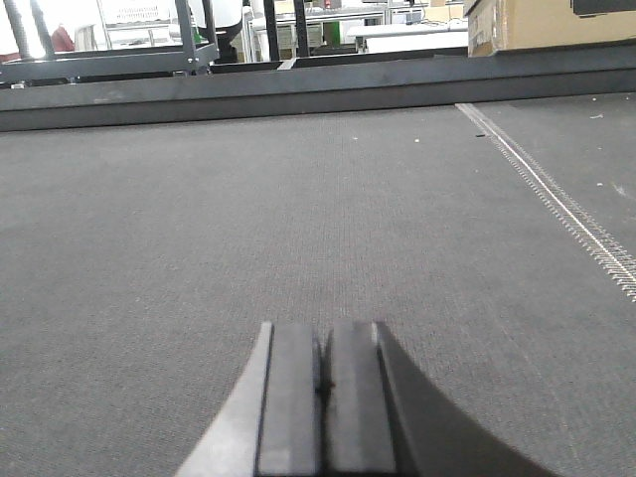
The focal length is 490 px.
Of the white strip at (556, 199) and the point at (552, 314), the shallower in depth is the point at (552, 314).
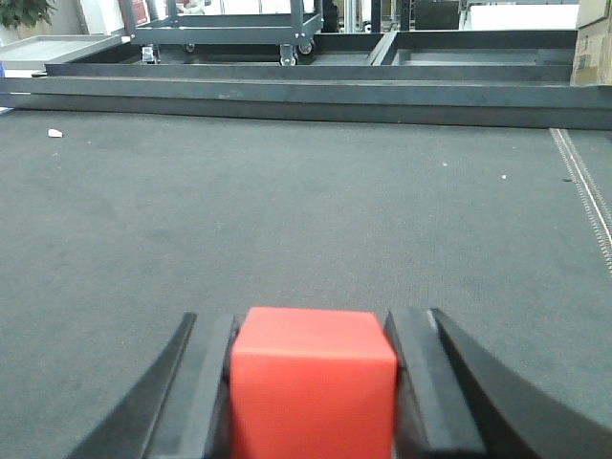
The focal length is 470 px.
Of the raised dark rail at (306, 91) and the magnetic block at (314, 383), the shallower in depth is the magnetic block.
